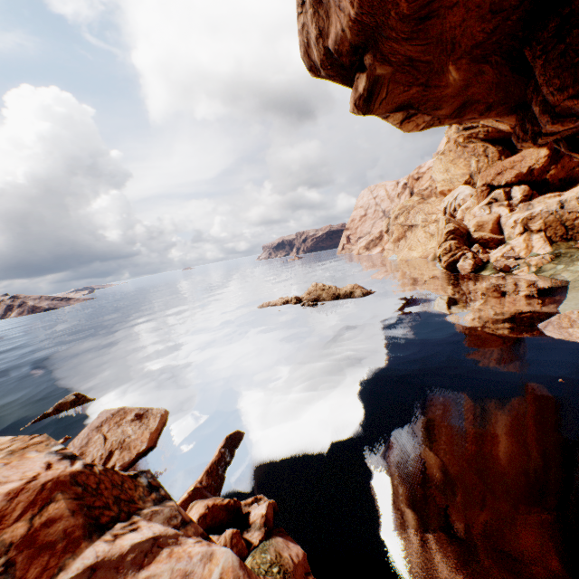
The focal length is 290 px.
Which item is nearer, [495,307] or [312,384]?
[312,384]

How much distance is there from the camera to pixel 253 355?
83.5 feet

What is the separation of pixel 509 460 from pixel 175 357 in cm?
2662

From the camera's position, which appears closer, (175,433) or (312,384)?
(175,433)

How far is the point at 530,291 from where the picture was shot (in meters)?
28.3

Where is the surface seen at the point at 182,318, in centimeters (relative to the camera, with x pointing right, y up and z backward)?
(-1793, -492, -4841)

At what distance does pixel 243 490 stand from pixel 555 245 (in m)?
45.4

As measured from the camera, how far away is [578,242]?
34531mm

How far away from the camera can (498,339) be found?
19594 mm

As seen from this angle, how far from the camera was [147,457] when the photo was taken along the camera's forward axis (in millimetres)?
14297

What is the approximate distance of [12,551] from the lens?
3.35 m

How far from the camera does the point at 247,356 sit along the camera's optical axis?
25312 mm

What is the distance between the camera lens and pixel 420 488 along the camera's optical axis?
32.4ft

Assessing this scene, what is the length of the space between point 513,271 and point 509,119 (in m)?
19.9

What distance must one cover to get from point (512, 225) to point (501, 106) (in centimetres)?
2693

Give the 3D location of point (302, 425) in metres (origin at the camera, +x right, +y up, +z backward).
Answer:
(0.65, -6.79, -14.44)

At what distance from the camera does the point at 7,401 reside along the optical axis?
1008 inches

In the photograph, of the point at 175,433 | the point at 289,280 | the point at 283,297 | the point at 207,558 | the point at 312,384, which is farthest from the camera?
the point at 289,280

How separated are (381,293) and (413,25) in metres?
28.9

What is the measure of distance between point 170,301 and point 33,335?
1099 inches

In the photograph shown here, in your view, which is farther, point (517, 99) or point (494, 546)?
point (517, 99)

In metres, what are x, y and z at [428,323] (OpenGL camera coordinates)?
(12.04, -2.94, -25.09)

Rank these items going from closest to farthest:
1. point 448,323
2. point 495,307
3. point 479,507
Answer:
point 479,507
point 448,323
point 495,307
